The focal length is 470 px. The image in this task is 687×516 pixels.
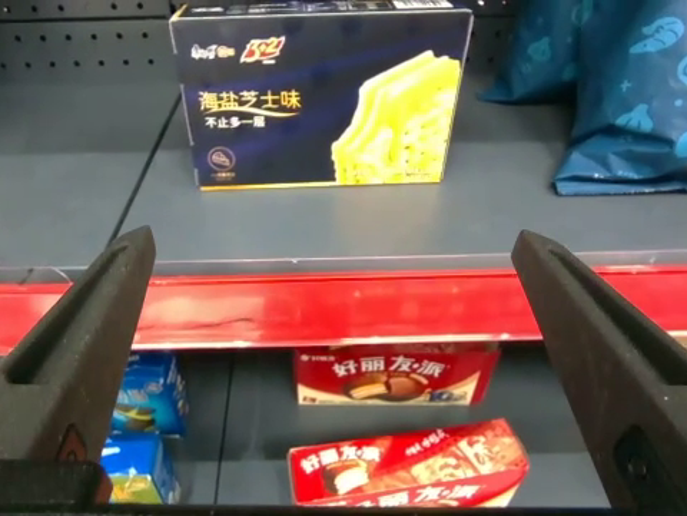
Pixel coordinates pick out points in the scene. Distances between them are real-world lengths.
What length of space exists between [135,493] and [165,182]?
321 mm

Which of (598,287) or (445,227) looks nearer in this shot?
(598,287)

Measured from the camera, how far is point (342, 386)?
0.64 m

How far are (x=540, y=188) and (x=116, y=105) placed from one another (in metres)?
0.38

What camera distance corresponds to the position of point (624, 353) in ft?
0.29

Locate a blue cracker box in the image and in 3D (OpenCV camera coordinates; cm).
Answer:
[321, 96], at (-1.5, -10.4, 30.1)

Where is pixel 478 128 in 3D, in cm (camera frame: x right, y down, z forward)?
(11.5, -11.2, 41.3)

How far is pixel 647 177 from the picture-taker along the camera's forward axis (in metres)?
0.32

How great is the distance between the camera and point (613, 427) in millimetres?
88

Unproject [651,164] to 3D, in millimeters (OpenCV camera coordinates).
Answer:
(193, -59, 309)

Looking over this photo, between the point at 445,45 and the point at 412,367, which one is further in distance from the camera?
the point at 412,367

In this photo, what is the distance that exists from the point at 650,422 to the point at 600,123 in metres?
0.29

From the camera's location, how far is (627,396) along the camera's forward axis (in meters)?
0.08

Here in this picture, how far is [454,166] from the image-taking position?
0.36 metres

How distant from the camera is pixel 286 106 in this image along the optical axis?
11.85 inches

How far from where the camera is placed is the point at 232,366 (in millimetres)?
674

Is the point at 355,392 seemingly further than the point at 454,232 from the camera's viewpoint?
Yes

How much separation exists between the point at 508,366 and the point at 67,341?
0.71 metres
